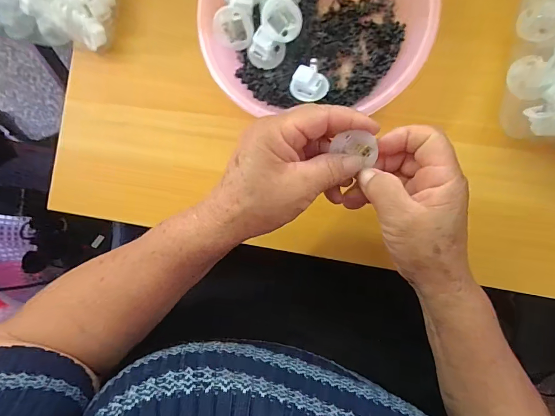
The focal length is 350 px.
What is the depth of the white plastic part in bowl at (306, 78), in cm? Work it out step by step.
Edges: (298, 66), (318, 102)
True size ≈ 3.5 cm
Apparent size = √((318 − 298)² + (102 − 66)²) = 41 px
Depth = focal length × true size / apparent size = 350 × 3.5 / 41 = 29.9 cm
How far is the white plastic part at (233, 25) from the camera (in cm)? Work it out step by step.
Edges: (237, 4), (237, 51)
True size ≈ 4.0 cm
Apparent size = 51 − 4 = 47 px
Depth = focal length × true size / apparent size = 350 × 4.0 / 47 = 29.8 cm
